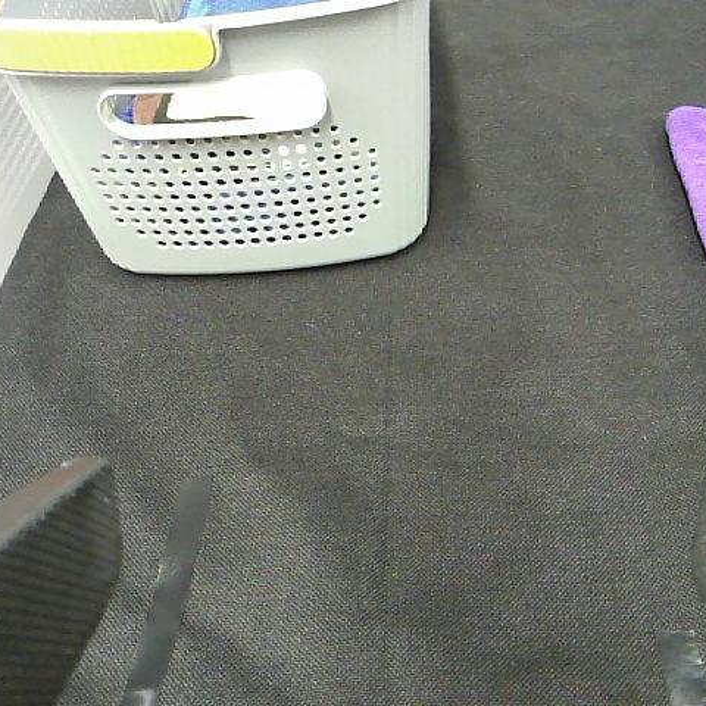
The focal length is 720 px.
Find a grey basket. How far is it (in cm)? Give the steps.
Pixel: (261, 190)
Endpoints: (38, 137), (430, 137)
Apparent span = 430 - 38 = 392 px
Actual span ≈ 21.9 cm
Distance = focal length × actual span / apparent span = 720 × 21.9 / 392 = 40.2 cm
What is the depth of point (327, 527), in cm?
37.4
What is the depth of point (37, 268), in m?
0.514
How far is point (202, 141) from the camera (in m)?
0.404
